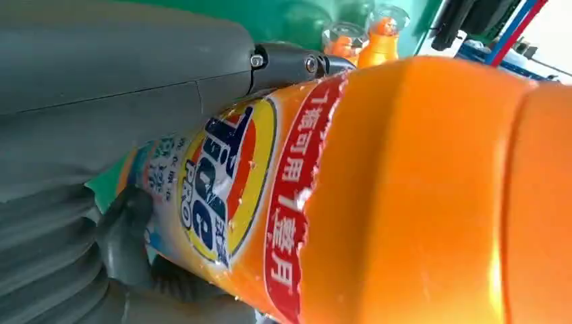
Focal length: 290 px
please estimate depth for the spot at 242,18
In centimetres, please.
~28 centimetres
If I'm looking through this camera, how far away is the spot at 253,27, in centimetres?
~30 centimetres
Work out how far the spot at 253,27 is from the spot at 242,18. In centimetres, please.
~2 centimetres
